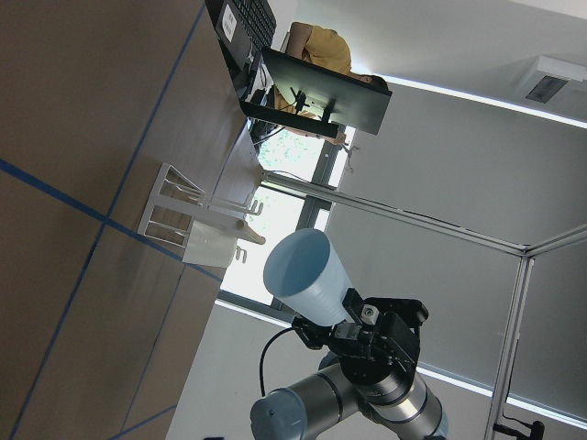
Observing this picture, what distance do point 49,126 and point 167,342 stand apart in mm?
719

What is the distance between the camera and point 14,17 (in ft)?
1.264

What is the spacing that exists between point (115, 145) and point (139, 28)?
160 mm

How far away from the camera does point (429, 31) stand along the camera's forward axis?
2.368 m

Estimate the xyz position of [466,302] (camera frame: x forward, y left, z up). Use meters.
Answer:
(2.487, -1.005, -0.464)

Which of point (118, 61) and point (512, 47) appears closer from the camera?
point (118, 61)

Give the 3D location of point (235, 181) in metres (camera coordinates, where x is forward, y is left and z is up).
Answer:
(1.216, 0.167, 0.118)

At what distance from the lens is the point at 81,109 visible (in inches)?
20.03

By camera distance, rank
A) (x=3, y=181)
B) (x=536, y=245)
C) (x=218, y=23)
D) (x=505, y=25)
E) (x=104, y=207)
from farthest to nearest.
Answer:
1. (x=505, y=25)
2. (x=536, y=245)
3. (x=218, y=23)
4. (x=104, y=207)
5. (x=3, y=181)

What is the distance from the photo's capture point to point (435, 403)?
0.576 m

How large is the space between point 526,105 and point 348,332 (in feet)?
8.833

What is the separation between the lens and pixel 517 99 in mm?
2608

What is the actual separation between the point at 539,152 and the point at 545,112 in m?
0.254

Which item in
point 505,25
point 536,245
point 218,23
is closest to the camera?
point 218,23

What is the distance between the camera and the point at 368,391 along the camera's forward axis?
53.0cm

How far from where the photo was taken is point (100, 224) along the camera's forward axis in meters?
0.622

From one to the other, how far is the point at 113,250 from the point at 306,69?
0.600m

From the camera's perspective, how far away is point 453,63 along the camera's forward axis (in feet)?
8.384

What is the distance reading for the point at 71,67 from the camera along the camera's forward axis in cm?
47.3

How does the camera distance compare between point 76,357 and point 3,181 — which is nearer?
point 3,181

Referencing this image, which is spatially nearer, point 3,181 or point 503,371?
point 3,181

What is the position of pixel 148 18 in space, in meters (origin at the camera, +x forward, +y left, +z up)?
(0.584, 0.200, 0.280)

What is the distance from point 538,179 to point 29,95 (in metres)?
2.801
